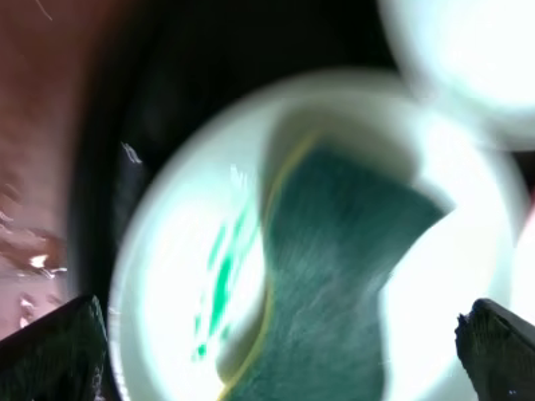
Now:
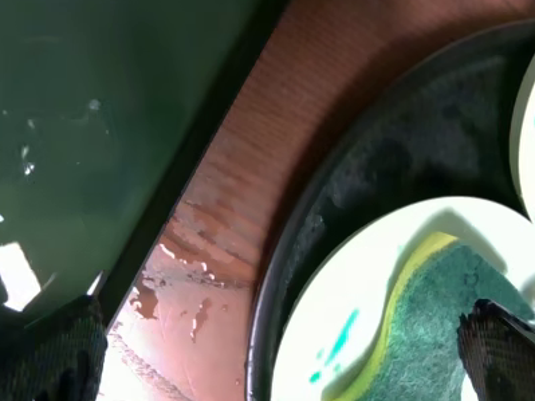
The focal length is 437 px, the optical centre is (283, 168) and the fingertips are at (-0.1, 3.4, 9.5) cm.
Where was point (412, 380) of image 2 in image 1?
[305, 329]
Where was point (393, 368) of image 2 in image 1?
[281, 320]
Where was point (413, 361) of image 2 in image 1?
[301, 306]
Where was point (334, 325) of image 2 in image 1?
[205, 279]
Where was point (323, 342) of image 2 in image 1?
[198, 307]
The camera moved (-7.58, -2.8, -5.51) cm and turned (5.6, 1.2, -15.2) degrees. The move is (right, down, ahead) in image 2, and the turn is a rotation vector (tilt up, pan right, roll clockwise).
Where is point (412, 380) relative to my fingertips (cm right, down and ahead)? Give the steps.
Match in image 1: (305, 329)
Lens distortion: small
Corrected for the turn = (305, 329) rotated by (-5.6, -1.2, 15.2) degrees = (246, 378)
Parallax in x = 246 - 412 = -166 px
Pixels from centre = 246 - 283 = -37 px
Depth = (focal length · move right - pixels from centre · move ahead) / parallax = (437 · (-7.58) - (-37) · (-5.51)) / (-166) = (-3312.46 - 203.87) / (-166) = -3516.33 / (-166) = 21.2 cm
Right of the camera = (x - centre x) · depth / focal length = (412 - 283) · 21.2 / 437 = 6.3 cm
Down from the camera = (y - centre y) · depth / focal length = (380 - 168) · 21.2 / 437 = 10.3 cm
Offset = (right, down, depth) - fingertips = (6.3, 10.3, 21.2) - (-0.1, 3.4, 9.5) = (6.4, 6.9, 11.7) cm
If I closed now, would that point be between the fingertips? no
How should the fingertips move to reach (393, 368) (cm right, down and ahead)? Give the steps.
Match in image 1: (281, 320)
Lens distortion: small
Corrected for the turn = (281, 320) rotated by (-5.6, -1.2, 15.2) degrees = (224, 362)
Parallax in x = 224 - 393 = -169 px
Pixels from centre = 224 - 283 = -59 px
Depth = (focal length · move right - pixels from centre · move ahead) / parallax = (437 · (-7.58) - (-59) · (-5.51)) / (-169) = (-3312.46 - 325.09) / (-169) = -3637.55 / (-169) = 21.5 cm
Right of the camera = (x - centre x) · depth / focal length = (393 - 283) · 21.5 / 437 = 5.4 cm
Down from the camera = (y - centre y) · depth / focal length = (368 - 168) · 21.5 / 437 = 9.8 cm
Offset = (right, down, depth) - fingertips = (5.4, 9.8, 21.5) - (-0.1, 3.4, 9.5) = (5.5, 6.4, 12.0) cm
If I closed now, would that point be between the fingertips? no
